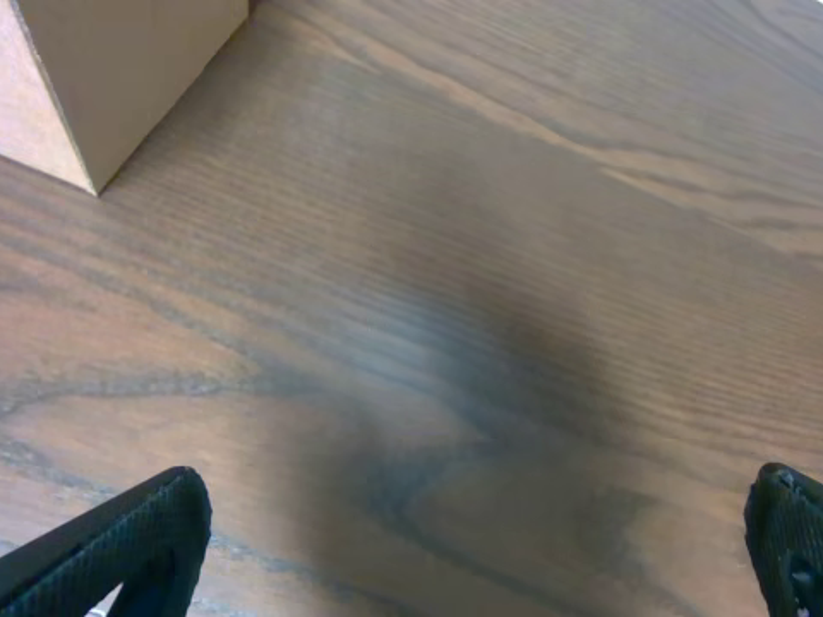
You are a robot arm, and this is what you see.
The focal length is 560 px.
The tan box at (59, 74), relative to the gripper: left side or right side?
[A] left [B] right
[A] left
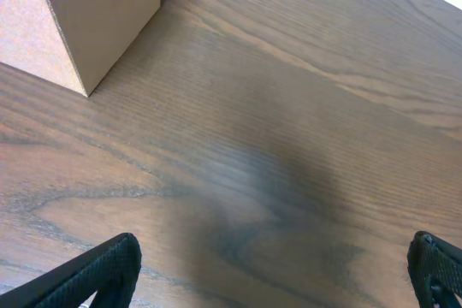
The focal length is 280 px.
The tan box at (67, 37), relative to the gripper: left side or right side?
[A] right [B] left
[B] left
